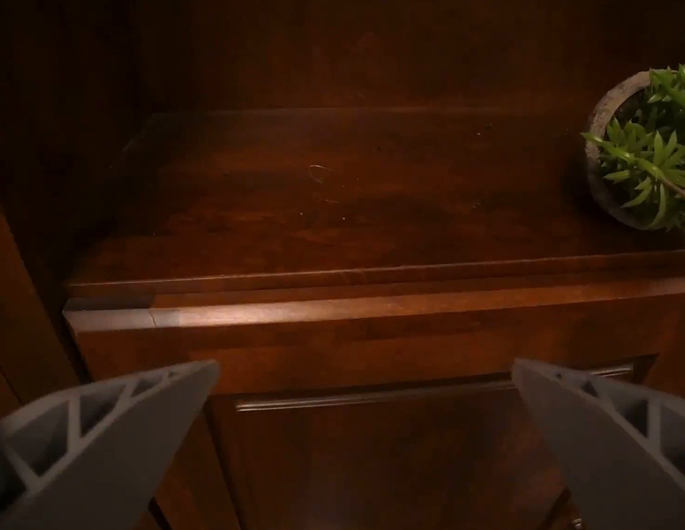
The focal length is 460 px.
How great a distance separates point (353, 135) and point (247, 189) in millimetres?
132

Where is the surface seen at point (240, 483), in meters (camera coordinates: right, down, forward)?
(-0.072, 0.154, 0.314)

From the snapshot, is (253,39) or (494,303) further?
(253,39)

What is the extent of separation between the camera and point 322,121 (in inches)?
16.93

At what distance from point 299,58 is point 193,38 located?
10.2 centimetres

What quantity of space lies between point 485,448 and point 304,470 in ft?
0.43

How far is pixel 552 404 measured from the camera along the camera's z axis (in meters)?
0.09

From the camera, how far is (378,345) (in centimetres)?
24.1

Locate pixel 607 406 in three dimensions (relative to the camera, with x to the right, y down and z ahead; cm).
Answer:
(4.8, 2.6, 7.8)

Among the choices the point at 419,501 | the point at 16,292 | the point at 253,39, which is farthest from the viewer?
the point at 253,39

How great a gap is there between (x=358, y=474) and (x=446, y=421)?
7.9cm

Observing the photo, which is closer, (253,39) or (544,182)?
(544,182)

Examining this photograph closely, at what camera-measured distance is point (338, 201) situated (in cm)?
29.6

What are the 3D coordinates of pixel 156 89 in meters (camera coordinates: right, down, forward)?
(-0.185, -0.172, 0.432)

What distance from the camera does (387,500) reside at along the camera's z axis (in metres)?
0.35

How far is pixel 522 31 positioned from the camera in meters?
0.43

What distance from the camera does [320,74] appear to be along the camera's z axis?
0.44m

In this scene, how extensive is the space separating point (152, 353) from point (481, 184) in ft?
0.79

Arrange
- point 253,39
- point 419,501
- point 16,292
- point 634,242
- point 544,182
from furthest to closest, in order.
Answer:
1. point 253,39
2. point 419,501
3. point 544,182
4. point 634,242
5. point 16,292

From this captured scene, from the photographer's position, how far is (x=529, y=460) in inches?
13.33

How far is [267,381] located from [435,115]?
326mm

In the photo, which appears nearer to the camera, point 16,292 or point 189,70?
point 16,292

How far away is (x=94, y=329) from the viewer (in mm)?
218
